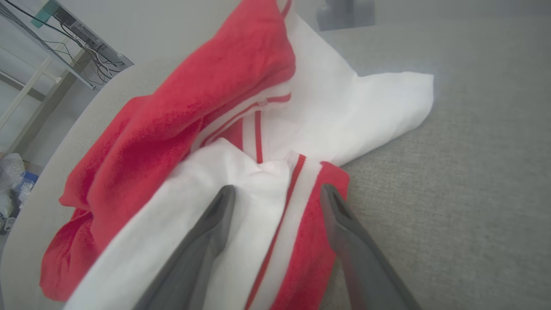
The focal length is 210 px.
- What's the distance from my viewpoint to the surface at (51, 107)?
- approximately 1366 millimetres
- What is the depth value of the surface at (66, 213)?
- approximately 228 millimetres
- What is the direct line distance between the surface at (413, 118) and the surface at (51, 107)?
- approximately 2033 millimetres
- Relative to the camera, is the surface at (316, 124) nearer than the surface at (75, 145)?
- yep
